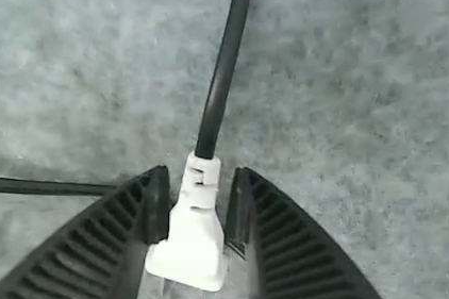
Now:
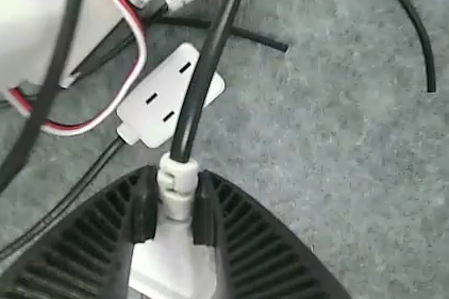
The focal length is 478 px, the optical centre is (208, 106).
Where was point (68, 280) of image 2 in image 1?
on the gripper
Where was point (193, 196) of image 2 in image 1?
moved
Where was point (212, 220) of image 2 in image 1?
on the gripper
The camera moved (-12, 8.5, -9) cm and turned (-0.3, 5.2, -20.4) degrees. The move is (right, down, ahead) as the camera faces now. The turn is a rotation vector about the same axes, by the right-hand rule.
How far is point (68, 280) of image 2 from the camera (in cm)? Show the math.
Same point in image 1: it moves with the camera, so can't triangulate
Depth ≈ 8.8 cm
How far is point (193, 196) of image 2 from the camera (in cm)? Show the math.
Same point in image 1: it moved, so can't triangulate
Depth ≈ 12.4 cm
